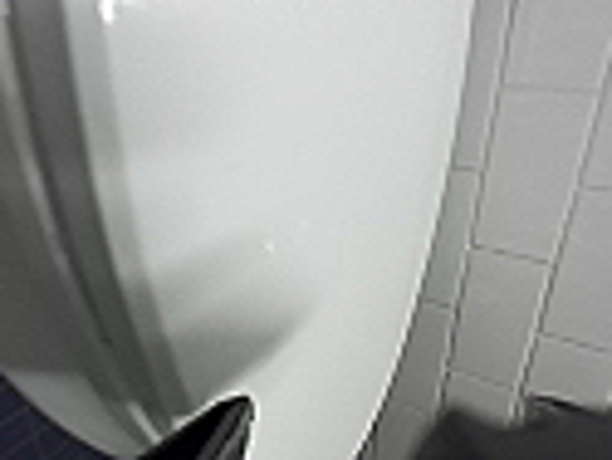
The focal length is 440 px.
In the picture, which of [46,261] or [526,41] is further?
[526,41]

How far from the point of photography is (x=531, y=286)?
0.477m

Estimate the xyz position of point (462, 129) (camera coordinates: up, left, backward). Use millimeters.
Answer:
(106, -166, -469)

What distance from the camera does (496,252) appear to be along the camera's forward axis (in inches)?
19.13

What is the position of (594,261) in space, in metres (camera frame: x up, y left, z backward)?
(-0.032, -0.290, -0.440)

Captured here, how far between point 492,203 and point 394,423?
0.348 m

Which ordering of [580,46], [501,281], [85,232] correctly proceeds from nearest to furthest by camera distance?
1. [85,232]
2. [580,46]
3. [501,281]

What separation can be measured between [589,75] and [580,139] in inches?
2.23

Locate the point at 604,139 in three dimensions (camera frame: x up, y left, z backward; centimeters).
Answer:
(8.4, -27.6, -40.7)

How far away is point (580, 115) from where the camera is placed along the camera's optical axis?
41.2 centimetres

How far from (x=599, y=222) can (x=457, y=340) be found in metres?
0.205

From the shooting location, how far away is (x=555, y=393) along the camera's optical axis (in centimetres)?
49.4

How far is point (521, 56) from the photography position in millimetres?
422

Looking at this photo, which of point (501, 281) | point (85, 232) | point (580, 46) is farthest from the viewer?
point (501, 281)

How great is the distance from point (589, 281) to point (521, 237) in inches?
3.07

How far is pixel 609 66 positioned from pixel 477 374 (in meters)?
0.359

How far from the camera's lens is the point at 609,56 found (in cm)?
38.9

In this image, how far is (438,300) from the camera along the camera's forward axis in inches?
21.11

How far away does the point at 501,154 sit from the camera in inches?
17.94

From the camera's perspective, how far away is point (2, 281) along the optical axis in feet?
0.452

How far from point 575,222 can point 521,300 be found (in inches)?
4.07

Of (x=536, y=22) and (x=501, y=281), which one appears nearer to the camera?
(x=536, y=22)

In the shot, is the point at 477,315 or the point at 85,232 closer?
the point at 85,232
